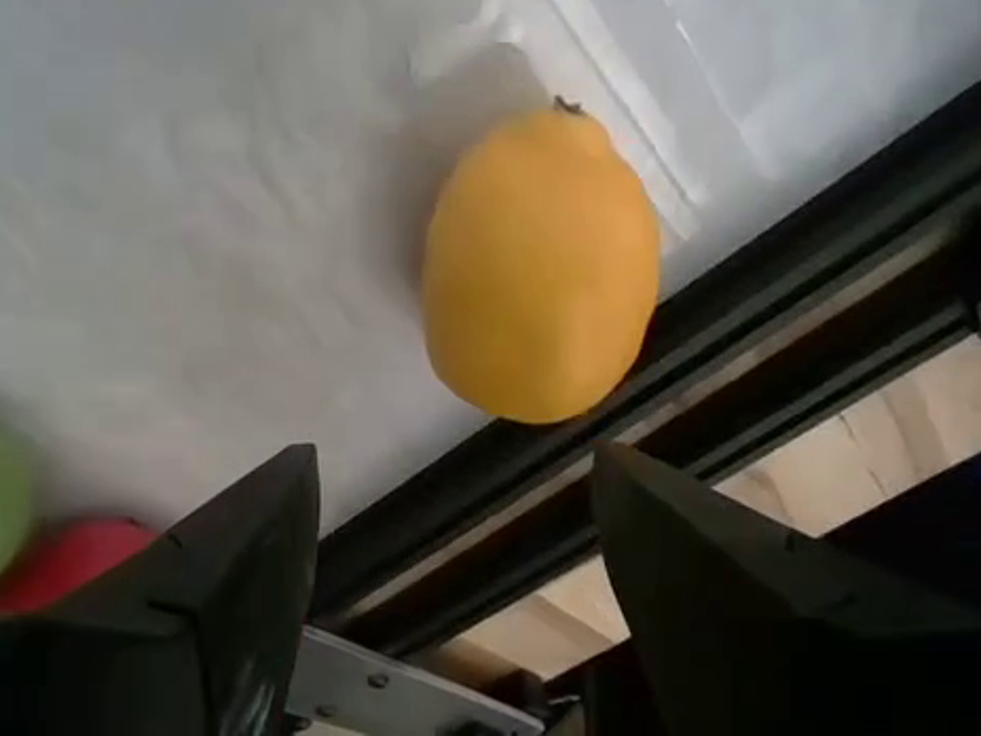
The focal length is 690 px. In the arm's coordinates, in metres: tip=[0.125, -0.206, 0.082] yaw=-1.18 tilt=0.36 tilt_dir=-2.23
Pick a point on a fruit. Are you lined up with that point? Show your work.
Fruit: at (538, 265)
Spot straight below the gripper: (371, 222)
Error right in the picture ~ 0.029 m
Error up in the picture ~ 0.009 m (as if seen from straight overhead; perspective puts the point's pixel below the landing spot)
Picture right, in the arm's axes = (cos(yaw), sin(yaw)) = (cos(-1.18), sin(-1.18)) = (0.381, -0.925)
Picture up, in the arm's axes = (-sin(yaw), cos(yaw)) = (0.925, 0.381)
Move = error right * picture right + error up * picture up = 0.029 * (0.381, -0.925) + 0.009 * (0.925, 0.381) = (0.019, -0.023) m
New position = tip + move = (0.125, -0.206) + (0.019, -0.023) = (0.144, -0.229) m
Length of the move = sqrt(0.019**2 + (-0.023)**2) = 0.030 m
Lined up (within 0.02 m)? 0.030 >= 0.02, so no
